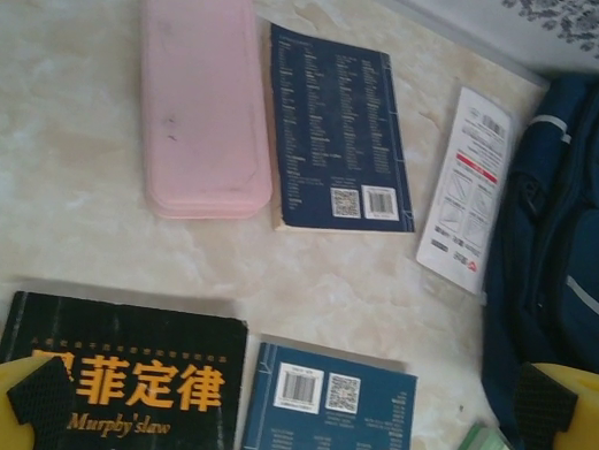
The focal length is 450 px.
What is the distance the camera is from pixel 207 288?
12.86 inches

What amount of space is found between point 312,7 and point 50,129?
270 mm

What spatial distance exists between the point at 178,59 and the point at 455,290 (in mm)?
306

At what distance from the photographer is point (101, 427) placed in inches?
10.43

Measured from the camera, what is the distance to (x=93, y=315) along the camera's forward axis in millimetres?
279

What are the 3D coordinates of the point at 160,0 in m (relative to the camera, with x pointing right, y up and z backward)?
(-0.107, 0.173, -0.342)

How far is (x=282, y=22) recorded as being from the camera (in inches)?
16.53

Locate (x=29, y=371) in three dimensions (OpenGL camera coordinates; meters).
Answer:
(-0.049, -0.027, -0.081)

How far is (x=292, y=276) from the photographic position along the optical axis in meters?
0.355

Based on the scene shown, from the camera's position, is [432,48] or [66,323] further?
[432,48]

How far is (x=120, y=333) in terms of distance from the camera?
0.926 feet

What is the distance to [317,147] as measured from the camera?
384mm

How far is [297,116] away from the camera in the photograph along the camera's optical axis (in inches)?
15.12

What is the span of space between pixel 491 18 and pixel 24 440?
1.905 ft

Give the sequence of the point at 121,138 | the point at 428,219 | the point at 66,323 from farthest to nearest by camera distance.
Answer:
the point at 428,219 → the point at 121,138 → the point at 66,323

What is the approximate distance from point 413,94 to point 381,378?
27.8 centimetres

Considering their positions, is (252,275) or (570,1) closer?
(252,275)

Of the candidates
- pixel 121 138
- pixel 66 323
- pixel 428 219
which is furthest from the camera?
pixel 428 219

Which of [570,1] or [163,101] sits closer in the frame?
[163,101]

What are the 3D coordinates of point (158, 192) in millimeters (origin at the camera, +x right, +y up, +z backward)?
(-95, 22, -303)

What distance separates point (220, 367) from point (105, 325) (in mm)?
78

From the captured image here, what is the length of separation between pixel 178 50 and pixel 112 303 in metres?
0.190

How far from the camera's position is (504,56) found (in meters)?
0.540
